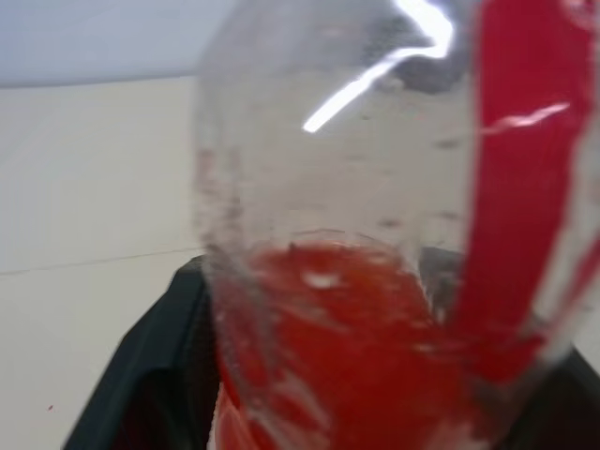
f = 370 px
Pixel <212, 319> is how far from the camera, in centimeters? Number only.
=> 7
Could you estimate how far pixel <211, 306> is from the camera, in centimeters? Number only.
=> 7
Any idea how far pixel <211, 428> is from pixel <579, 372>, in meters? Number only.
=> 0.07
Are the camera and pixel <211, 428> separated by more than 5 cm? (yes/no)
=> Yes.
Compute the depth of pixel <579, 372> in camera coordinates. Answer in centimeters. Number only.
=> 6
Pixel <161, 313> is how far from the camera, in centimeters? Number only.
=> 7
